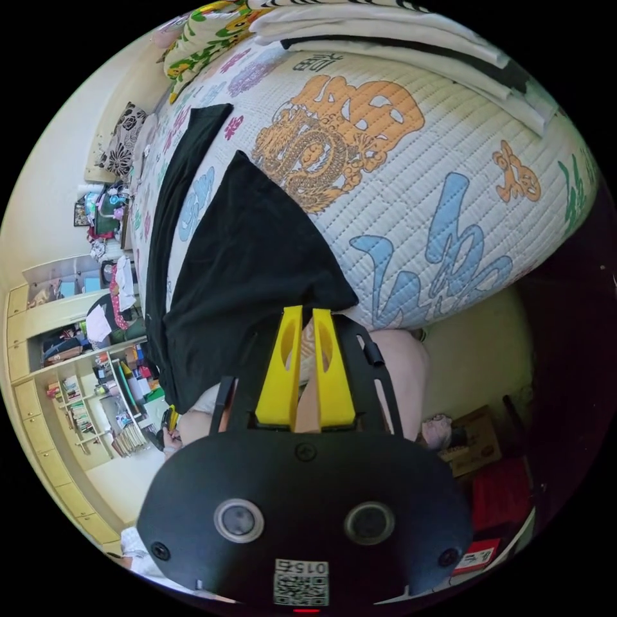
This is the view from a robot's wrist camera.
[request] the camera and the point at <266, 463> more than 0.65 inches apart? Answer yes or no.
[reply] yes
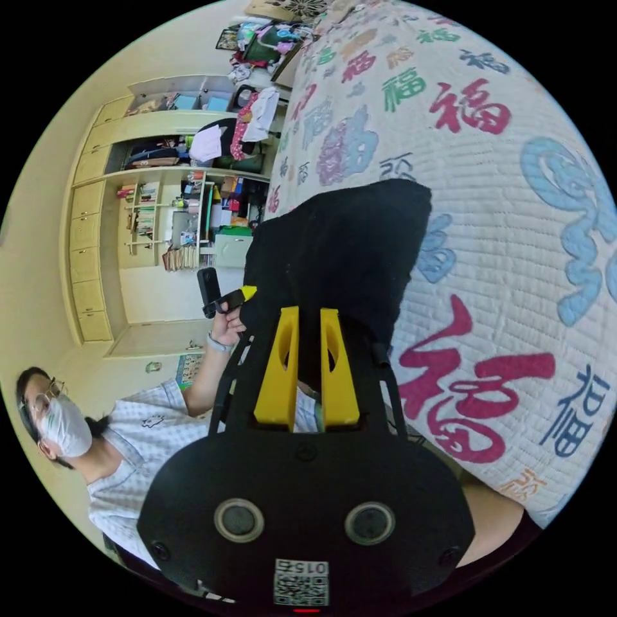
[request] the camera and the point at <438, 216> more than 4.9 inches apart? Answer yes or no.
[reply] yes
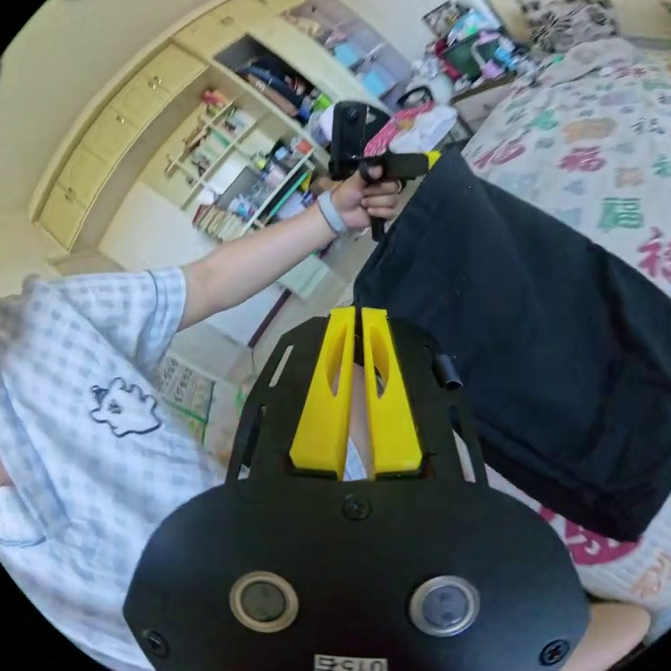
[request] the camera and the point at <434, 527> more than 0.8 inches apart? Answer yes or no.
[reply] yes
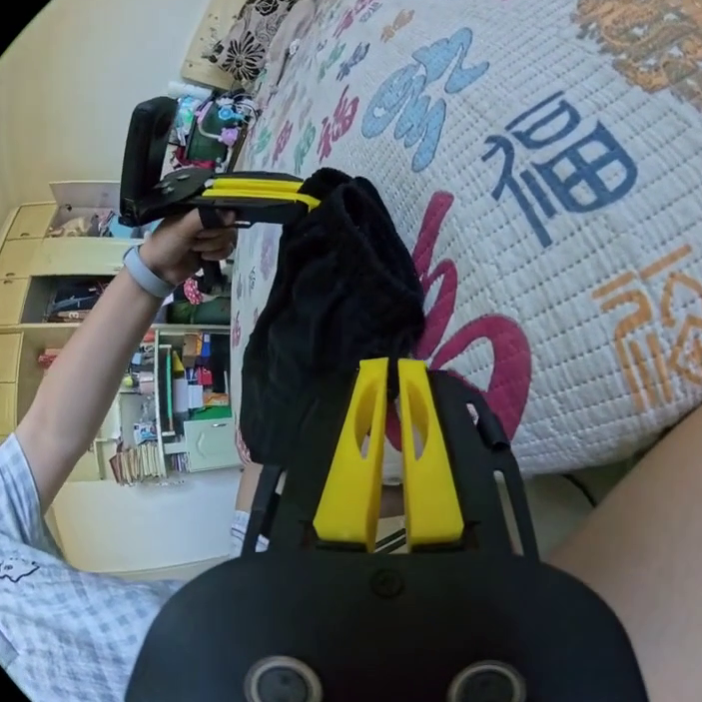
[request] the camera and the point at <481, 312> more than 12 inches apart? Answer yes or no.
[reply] no
